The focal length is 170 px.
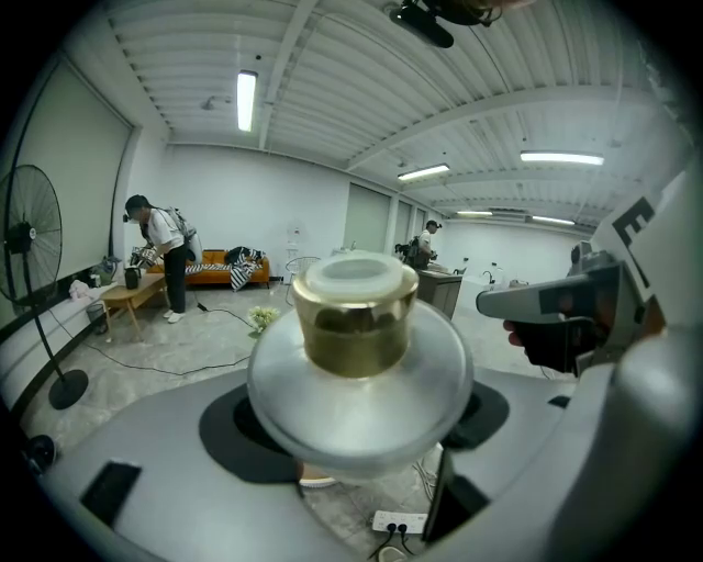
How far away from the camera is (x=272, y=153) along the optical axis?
8.624 ft

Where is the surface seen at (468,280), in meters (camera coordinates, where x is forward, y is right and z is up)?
(3.035, 2.360, -0.007)

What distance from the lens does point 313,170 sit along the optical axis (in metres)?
3.19

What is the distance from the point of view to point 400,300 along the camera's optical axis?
0.07 metres

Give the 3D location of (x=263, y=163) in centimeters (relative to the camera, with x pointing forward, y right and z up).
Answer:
(260.0, -178.2, 229.7)

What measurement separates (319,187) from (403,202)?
284.0 centimetres

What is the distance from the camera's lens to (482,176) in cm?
256.7

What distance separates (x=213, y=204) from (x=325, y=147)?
2.39 metres

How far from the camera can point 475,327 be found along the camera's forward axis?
7.041 feet

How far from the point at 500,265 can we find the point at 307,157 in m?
6.61

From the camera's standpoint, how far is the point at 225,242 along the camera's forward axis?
263.7 cm

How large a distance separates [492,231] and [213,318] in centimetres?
757.1

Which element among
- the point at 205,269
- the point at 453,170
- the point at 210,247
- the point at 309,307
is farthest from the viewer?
the point at 453,170

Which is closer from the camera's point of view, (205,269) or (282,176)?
(205,269)

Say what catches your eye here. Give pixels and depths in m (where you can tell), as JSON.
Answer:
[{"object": "orange sofa", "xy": [224, 277], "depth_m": 2.297}, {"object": "standing fan", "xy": [28, 254]}, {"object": "gold collar", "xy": [357, 330], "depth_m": 0.069}]

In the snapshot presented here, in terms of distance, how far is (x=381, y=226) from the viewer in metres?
4.68

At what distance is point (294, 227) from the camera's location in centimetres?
306.0

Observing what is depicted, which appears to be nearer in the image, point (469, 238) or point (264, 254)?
point (264, 254)
